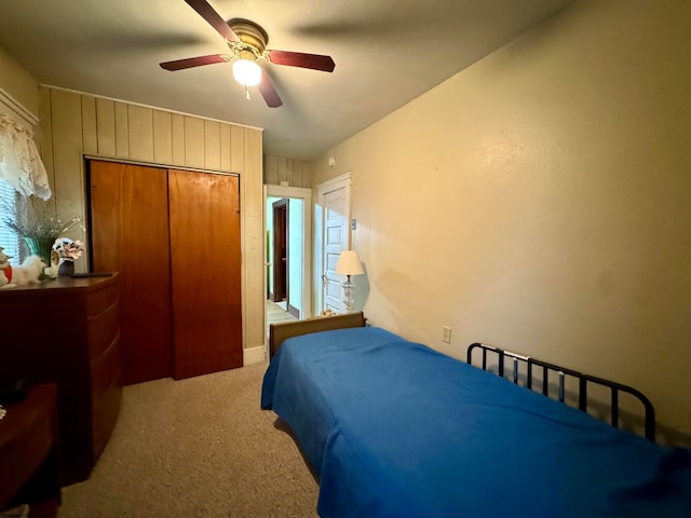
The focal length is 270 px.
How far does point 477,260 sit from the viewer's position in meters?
1.82

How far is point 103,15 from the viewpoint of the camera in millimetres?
1463

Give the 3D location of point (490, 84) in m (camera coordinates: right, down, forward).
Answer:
(0.94, -1.12, 1.73)

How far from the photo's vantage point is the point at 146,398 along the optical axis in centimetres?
233

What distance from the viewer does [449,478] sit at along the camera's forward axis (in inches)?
33.9

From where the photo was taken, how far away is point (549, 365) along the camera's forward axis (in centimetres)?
142

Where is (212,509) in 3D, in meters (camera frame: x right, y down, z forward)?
(-0.68, 1.27, 1.36)

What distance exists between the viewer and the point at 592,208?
1303mm

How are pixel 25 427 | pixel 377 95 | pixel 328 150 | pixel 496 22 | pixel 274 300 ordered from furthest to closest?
pixel 274 300, pixel 328 150, pixel 377 95, pixel 496 22, pixel 25 427

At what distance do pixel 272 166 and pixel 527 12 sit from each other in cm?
311

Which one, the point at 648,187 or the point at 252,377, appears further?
the point at 252,377

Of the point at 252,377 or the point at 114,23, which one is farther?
the point at 252,377

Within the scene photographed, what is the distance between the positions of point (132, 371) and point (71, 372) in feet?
3.95

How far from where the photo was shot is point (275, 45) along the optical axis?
1704mm

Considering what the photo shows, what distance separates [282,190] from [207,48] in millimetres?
2156

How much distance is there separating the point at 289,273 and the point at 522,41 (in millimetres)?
4408

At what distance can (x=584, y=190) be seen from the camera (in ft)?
4.35

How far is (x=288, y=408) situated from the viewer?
5.69 feet

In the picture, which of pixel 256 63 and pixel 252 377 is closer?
pixel 256 63

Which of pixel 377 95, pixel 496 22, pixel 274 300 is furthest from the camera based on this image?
pixel 274 300

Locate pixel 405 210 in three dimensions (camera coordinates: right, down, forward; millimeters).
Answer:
(539, -433, 2412)

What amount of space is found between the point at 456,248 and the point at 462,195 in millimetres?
379

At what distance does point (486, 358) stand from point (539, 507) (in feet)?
3.54
